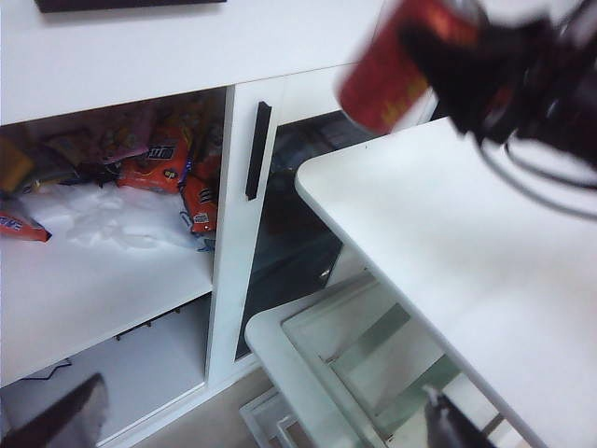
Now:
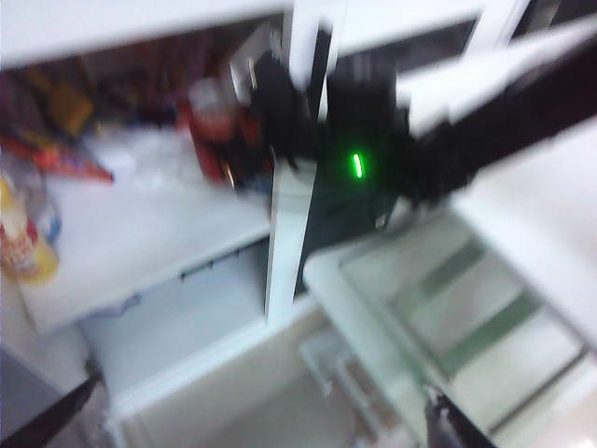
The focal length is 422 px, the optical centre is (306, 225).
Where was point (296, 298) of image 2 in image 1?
[237, 358]
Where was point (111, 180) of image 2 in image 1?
[46, 238]
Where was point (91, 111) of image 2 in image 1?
[30, 167]
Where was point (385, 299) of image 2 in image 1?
[325, 357]
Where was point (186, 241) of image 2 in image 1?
[122, 301]
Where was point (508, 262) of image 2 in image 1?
[429, 325]
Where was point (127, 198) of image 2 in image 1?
[61, 256]
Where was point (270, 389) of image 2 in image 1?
out of view
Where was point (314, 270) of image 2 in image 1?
[256, 328]
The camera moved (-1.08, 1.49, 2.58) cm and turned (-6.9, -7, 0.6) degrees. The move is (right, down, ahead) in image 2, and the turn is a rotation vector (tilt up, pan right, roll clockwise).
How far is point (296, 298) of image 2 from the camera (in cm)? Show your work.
Same point in image 1: (237, 358)
Lens distortion: small
Without the rotation = (237, 358) rotated by (6.9, 7, -0.6) degrees = (292, 303)
Parallax in y = 303 - 298 = 5 px, too small to triangulate
Depth ≈ 105.0 cm
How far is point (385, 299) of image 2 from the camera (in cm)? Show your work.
Same point in image 1: (325, 357)
Lens distortion: small
Without the rotation = (325, 357) rotated by (6.9, 7, -0.6) degrees = (377, 304)
Parallax in x = 377 - 385 = -8 px, too small to triangulate
Depth ≈ 80.8 cm
